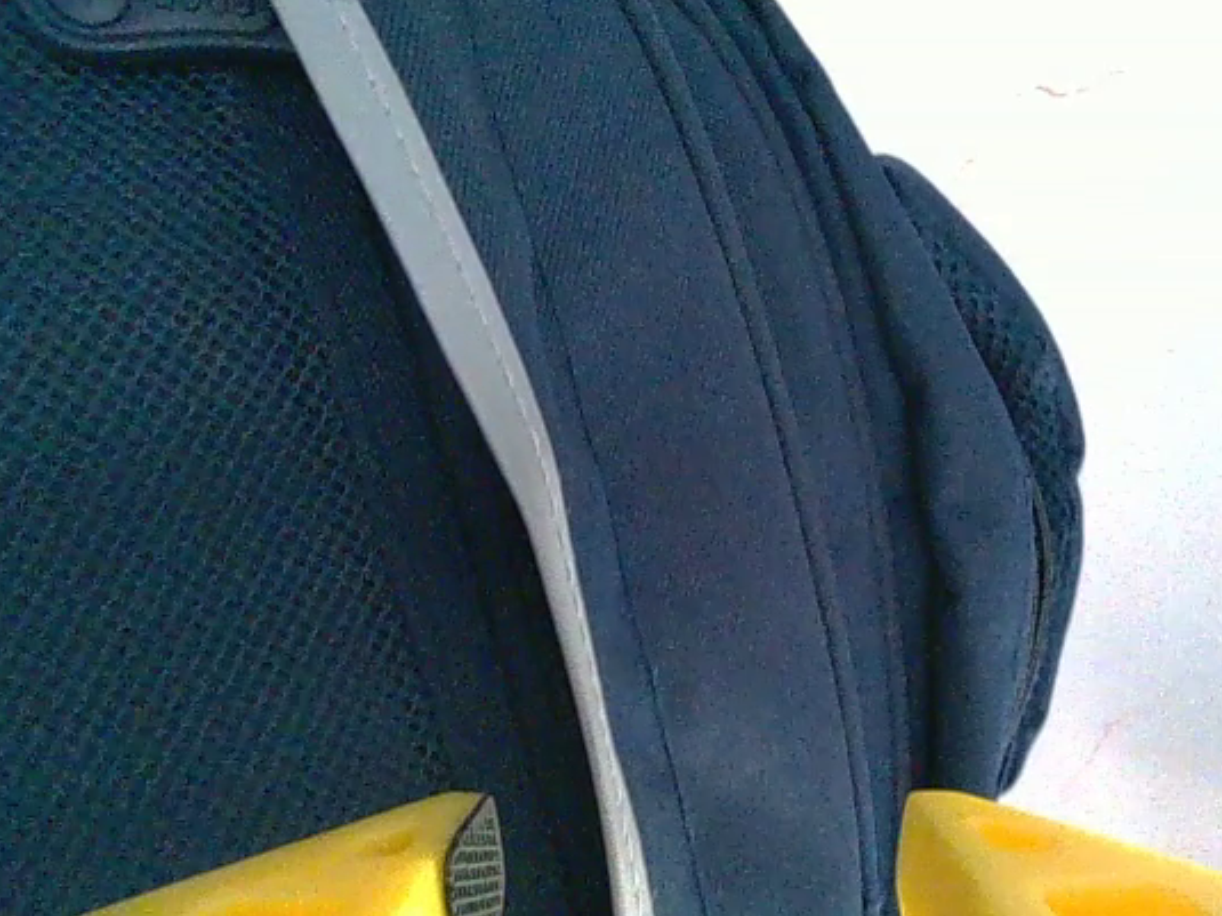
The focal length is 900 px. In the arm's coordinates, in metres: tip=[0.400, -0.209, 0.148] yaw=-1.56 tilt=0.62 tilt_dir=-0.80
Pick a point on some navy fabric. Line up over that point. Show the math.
Navy fabric: pixel (243, 574)
Where the gripper would land: (618, 776)
Offset right in the picture: about -0.042 m
Offset up in the picture: about 0.027 m
Picture right, in the arm's axes = (cos(yaw), sin(yaw)) = (cos(-1.56), sin(-1.56)) = (0.011, -1.000)
Picture up, in the arm's axes = (-sin(yaw), cos(yaw)) = (1.000, 0.011)
Move = offset right * picture right + offset up * picture up = -0.042 * (0.011, -1.000) + 0.027 * (1.000, 0.011) = (0.027, 0.042) m
Target = tip + move = (0.400, -0.209) + (0.027, 0.042) = (0.427, -0.167) m
Length of the move = sqrt(0.027^2 + 0.042^2) = 0.050 m
Lined up before moving (within 0.02 m)? 0.050 >= 0.02, so no
